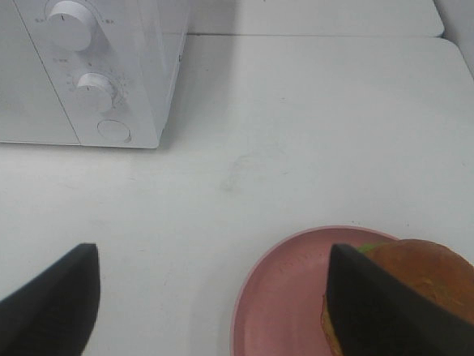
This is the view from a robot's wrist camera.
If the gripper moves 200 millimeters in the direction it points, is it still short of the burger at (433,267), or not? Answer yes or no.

No

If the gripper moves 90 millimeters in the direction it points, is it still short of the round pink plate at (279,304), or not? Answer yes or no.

Yes

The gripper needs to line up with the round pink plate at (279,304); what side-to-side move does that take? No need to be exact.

I'd say 6 centimeters right.

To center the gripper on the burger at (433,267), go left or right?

Right, as far as I can tell.

